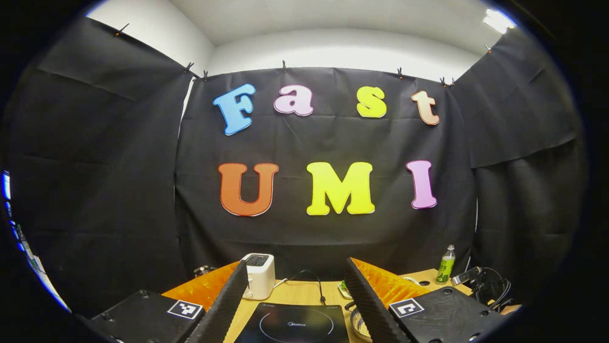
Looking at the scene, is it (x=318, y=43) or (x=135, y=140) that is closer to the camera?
(x=135, y=140)

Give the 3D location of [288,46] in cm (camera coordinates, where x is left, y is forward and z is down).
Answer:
(16.4, 169.1, -153.6)

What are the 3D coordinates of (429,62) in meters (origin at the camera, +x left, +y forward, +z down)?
(-1.201, 1.280, -1.203)

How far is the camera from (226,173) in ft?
3.079

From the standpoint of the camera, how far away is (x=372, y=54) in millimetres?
1449

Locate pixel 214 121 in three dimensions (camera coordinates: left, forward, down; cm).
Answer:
(51.0, 98.6, -32.7)

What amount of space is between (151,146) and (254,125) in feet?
1.869

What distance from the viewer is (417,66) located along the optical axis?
129.2 centimetres

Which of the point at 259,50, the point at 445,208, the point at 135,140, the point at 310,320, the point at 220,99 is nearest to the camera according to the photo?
the point at 310,320

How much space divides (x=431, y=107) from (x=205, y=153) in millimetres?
1472

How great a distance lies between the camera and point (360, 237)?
2.801ft

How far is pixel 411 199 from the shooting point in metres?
0.859

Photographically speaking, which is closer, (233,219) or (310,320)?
(310,320)

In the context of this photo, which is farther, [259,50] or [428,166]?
[259,50]

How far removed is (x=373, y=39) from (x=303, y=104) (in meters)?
1.466

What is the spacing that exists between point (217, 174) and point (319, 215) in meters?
0.568

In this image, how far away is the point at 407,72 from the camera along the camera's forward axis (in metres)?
1.273

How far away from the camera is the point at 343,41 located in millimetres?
1578

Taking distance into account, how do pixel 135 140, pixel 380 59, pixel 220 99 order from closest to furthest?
1. pixel 135 140
2. pixel 220 99
3. pixel 380 59

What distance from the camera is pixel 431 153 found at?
916 millimetres

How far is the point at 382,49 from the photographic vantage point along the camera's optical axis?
1.446m

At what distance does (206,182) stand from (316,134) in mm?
643

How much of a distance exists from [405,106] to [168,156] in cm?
142.9
